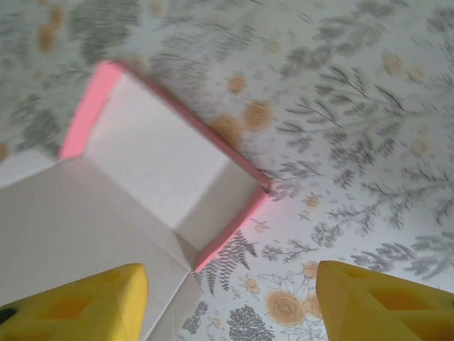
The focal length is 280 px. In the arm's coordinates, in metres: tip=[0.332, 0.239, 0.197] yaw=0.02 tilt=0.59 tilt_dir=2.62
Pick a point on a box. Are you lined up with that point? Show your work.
Box: pixel (157, 157)
Going straight down, the gripper lands at: (330, 182)
Gap right in the image ~ -0.173 m
Gap up in the image ~ 0.020 m
Image right, in the arm's axes = (cos(yaw), sin(yaw)) = (cos(0.02), sin(0.02)) = (1.000, 0.020)
Image up, in the arm's axes = (-sin(yaw), cos(yaw)) = (-0.020, 1.000)
Move = gap right * image right + gap up * image up = -0.173 * (1.000, 0.020) + 0.020 * (-0.020, 1.000) = (-0.173, 0.017) m
Goal = tip + move = (0.332, 0.239) + (-0.173, 0.017) = (0.159, 0.256) m
Length of the move = sqrt((-0.173)**2 + 0.017**2) = 0.174 m
Lined up (within 0.02 m)? 0.174 >= 0.02, so no
